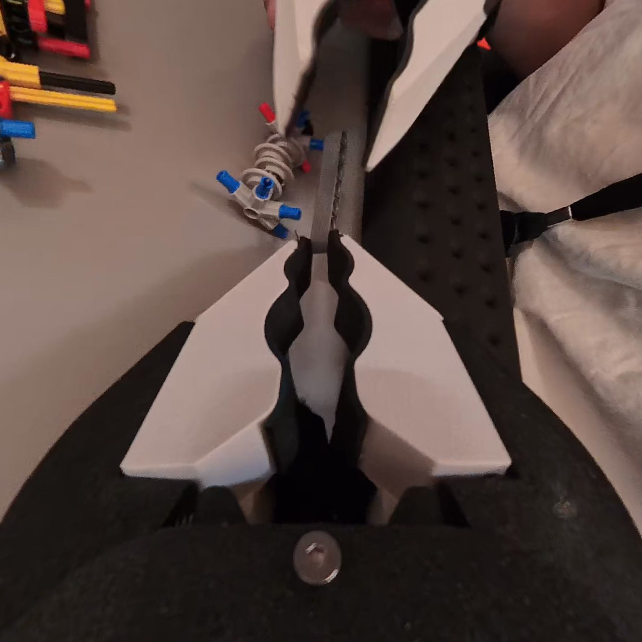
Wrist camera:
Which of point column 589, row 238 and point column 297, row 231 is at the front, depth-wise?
point column 297, row 231
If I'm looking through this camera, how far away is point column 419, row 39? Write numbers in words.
twelve centimetres
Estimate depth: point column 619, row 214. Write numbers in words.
twenty centimetres
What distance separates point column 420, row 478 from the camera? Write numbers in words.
seven centimetres
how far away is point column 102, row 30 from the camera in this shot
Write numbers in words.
sixteen centimetres
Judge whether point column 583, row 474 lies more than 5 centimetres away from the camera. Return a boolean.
true
